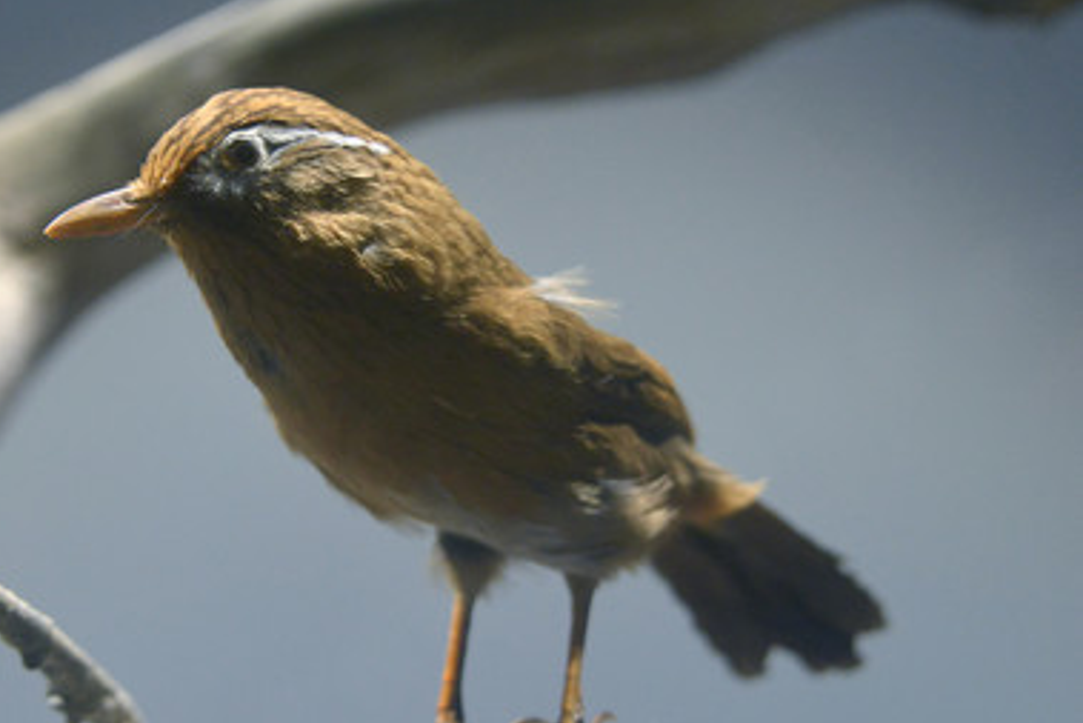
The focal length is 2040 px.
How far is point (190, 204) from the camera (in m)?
0.403
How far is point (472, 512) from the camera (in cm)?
42.8
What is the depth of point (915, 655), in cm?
58.7
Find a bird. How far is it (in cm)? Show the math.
Location: (464, 404)
Edges: (167, 130), (755, 672)
Size in the image = sqrt((755 - 167)^2 + (672 - 130)^2) = 800 px
Actual size: about 16.5 cm
Distance from the camera = focal length * actual size / size in the image = 2040 * 16.5 / 800 = 42.1 cm
